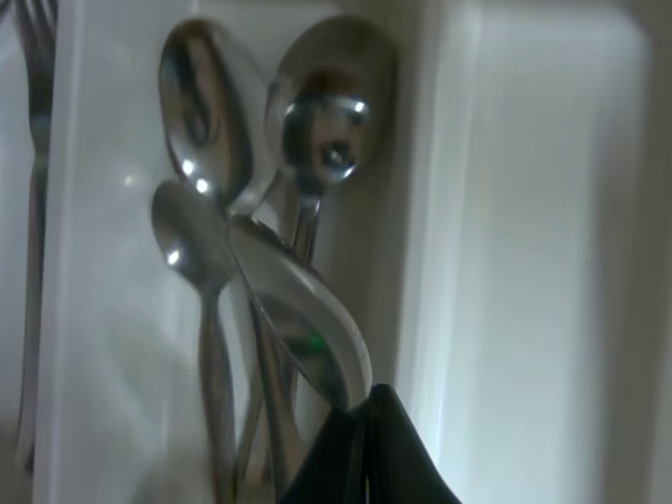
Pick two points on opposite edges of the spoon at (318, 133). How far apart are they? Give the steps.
Physical size ≈ 3.9 cm
Edges: (267, 112), (373, 155)
Apparent size = √((373 − 267)² + (155 − 112)²) = 114 px
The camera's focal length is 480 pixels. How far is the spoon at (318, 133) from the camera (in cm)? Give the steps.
Distance = focal length × physical size ÷ apparent size = 480 × 3.9 ÷ 114 = 16.4 cm
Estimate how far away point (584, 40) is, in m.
0.163
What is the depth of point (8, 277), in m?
0.182
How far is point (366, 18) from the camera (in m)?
0.167
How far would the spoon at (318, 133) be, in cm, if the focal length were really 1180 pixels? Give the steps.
Distance = focal length × physical size ÷ apparent size = 1180 × 3.9 ÷ 114 = 40.4 cm
